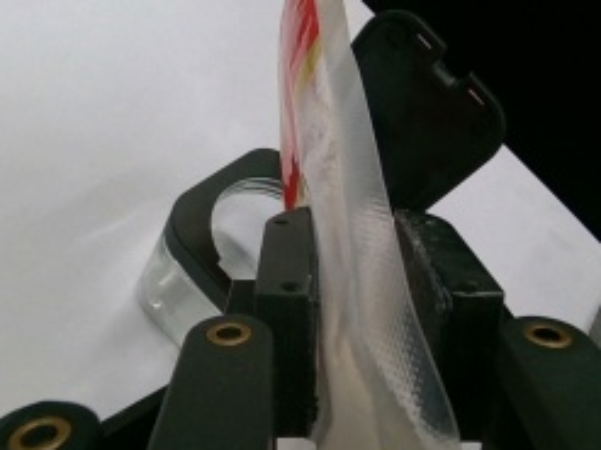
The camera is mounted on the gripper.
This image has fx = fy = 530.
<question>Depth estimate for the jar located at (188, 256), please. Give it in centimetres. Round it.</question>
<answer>21 centimetres from the camera.</answer>
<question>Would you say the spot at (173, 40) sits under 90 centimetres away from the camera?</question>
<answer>yep</answer>
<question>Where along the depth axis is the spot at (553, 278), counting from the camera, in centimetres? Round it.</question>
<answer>42 centimetres.</answer>
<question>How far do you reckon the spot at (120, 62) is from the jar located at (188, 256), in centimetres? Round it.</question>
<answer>Close to 19 centimetres.</answer>
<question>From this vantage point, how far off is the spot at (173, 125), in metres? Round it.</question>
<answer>Its depth is about 0.33 metres.</answer>
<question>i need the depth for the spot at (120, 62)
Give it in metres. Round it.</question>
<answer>Around 0.34 metres.</answer>
